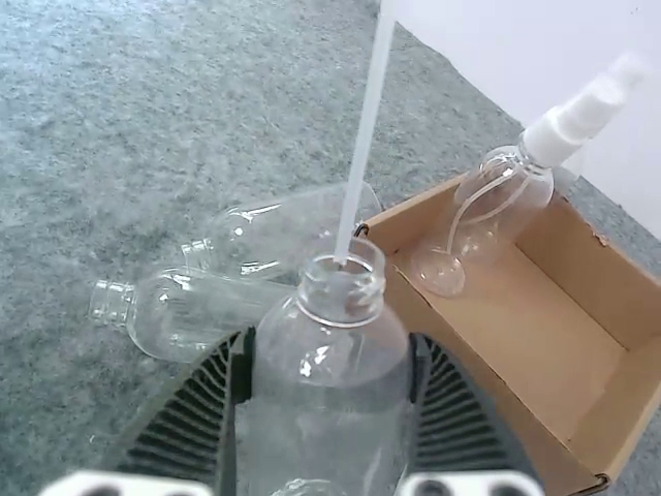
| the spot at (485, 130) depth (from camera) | 44.9 cm |
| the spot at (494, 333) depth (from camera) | 29.0 cm |
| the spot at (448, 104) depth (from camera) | 45.7 cm |
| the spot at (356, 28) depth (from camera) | 49.5 cm |
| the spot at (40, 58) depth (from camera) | 31.2 cm |
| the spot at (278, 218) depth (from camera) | 29.1 cm |
